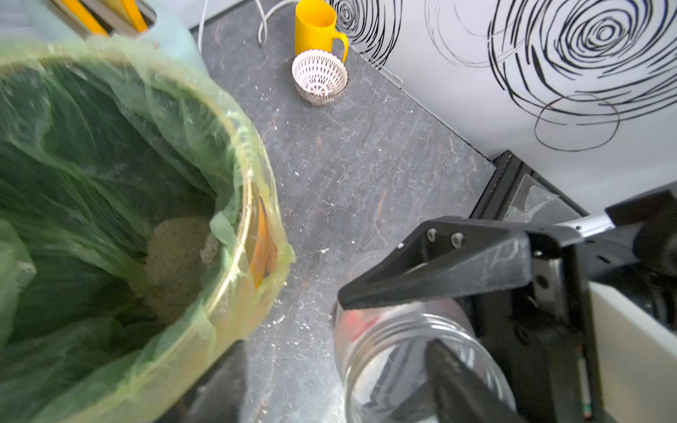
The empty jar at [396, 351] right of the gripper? Yes.
